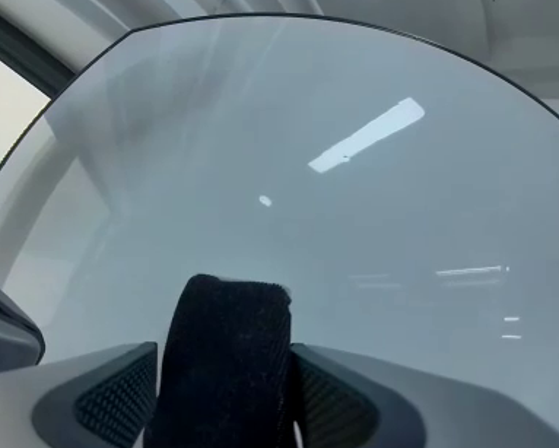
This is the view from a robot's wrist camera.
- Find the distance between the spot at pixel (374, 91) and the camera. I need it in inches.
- ~9.3 in
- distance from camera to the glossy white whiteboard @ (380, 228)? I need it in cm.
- ~16.0 cm
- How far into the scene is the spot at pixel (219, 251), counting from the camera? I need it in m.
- ~0.146 m
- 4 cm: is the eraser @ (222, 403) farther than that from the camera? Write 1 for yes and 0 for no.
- 1
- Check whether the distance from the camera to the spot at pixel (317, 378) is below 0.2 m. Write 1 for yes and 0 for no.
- 1
